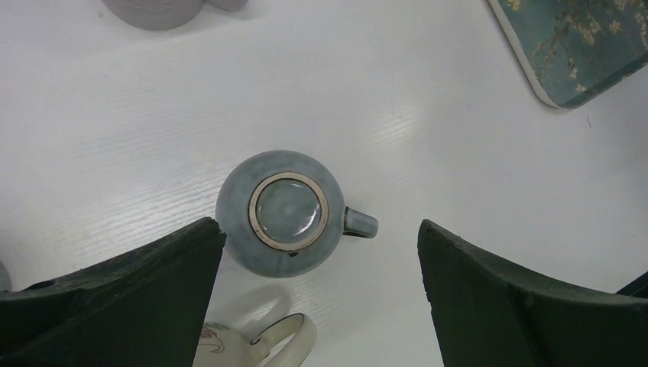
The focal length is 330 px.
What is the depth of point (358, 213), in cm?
25.6
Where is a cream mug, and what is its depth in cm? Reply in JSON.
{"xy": [225, 349], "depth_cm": 22.5}
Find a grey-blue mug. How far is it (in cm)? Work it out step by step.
Pixel: (284, 217)
Edges: (259, 153), (317, 265)
Span in pixels = √((317 - 259)² + (265 - 153)²) = 126 px
Physical span ≈ 8.9 cm
Distance from the camera = focal length · physical span / span in pixels = 330 · 8.9 / 126 = 23.3 cm
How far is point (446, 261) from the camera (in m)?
0.110
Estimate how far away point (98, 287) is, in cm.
7.3
